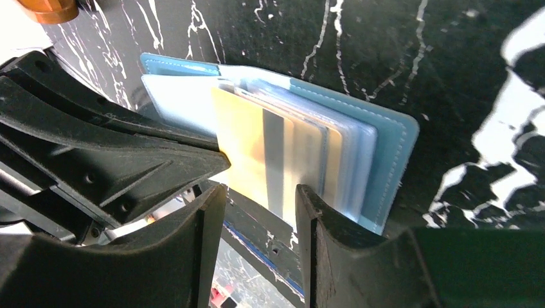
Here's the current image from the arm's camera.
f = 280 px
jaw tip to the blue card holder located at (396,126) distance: 7.6 cm
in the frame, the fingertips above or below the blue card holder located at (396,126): below
